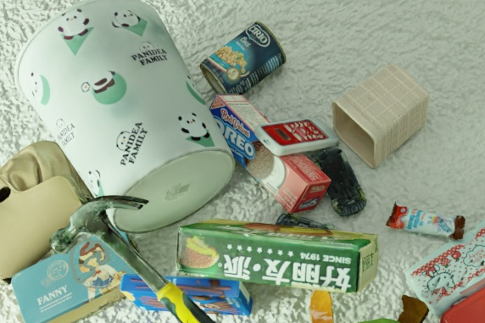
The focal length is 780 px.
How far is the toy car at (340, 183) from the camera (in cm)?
109.0
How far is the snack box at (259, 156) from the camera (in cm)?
109.4
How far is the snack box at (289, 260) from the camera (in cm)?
99.1
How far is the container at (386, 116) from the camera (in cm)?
109.5
